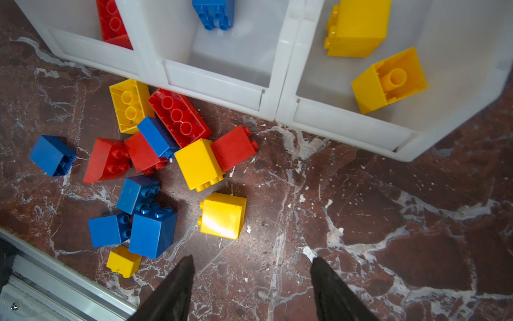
In a straight line, is the blue lego near (52, 155) within 40 centimetres of where the gripper's fingertips are? (Y/N) Y.
Horizontal centring check: should the blue brick near (109, 229) move left or right, with the camera held still? Right.
Toward the red lego near (234, 148), does the blue brick near (109, 229) need to move up or down in the image? Up.
